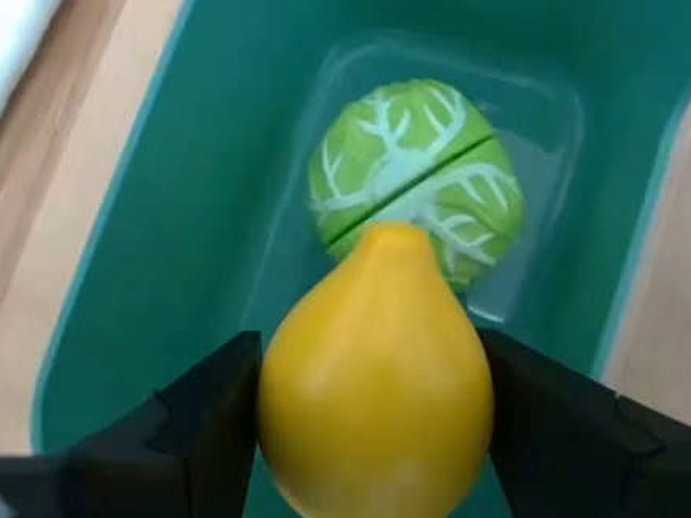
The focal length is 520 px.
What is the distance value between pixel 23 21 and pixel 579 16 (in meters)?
0.177

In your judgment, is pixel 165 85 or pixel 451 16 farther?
pixel 451 16

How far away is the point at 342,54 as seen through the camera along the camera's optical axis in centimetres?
15.8

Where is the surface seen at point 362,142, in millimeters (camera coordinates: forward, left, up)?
(115, -4, 26)

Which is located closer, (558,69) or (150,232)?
(150,232)

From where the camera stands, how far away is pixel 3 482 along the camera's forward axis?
34 millimetres

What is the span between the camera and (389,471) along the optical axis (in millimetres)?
81

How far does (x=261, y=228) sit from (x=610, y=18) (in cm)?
10.3

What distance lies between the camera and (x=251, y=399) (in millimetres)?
88

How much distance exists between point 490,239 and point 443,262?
0.036 feet

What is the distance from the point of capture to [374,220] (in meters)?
0.114

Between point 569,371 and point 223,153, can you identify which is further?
point 223,153

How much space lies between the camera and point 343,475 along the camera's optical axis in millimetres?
82

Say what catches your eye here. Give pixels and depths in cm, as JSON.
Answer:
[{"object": "yellow lemon", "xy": [375, 391], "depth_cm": 8.0}]

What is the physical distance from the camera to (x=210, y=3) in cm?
10.9

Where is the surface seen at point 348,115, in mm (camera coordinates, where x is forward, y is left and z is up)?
(121, -1, 34)

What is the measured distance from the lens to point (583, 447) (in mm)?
69

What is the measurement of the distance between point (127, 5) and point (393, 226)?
0.500 feet
